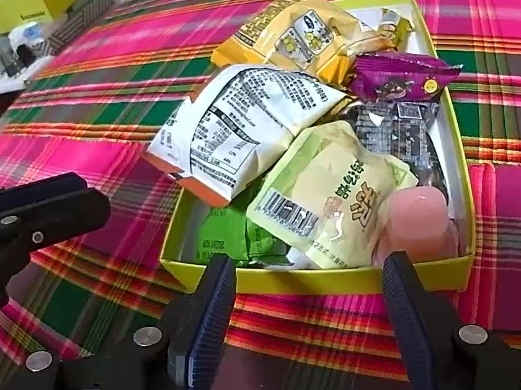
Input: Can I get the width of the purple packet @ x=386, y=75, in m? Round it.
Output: approx. 0.03 m
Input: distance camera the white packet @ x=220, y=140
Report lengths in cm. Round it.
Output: approx. 18 cm
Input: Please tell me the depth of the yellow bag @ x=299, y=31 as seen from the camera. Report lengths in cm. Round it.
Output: approx. 24 cm
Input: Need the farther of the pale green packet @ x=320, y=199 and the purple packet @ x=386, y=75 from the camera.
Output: the purple packet
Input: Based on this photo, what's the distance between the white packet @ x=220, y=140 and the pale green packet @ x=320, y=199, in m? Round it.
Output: approx. 0.05 m
